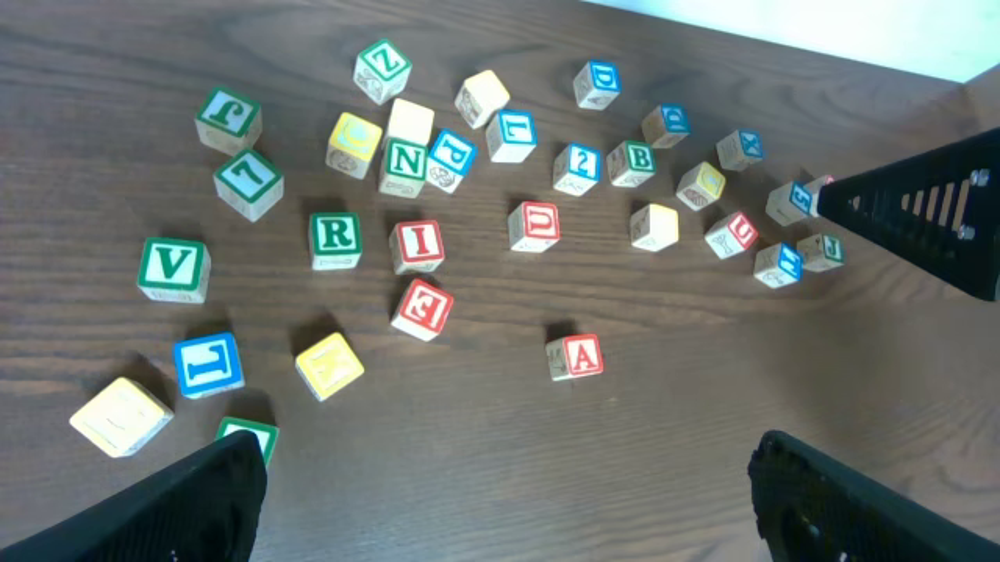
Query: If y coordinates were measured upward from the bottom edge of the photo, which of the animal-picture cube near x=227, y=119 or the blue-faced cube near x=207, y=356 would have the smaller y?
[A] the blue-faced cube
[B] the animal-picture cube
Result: A
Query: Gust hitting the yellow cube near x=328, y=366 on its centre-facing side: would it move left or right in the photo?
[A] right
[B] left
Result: B
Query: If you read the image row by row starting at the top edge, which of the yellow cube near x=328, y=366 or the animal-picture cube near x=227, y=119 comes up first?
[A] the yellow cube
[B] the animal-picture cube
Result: B
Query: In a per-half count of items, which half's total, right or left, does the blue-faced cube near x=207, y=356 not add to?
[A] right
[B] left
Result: A
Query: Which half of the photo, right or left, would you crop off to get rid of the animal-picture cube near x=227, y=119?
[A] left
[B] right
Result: A
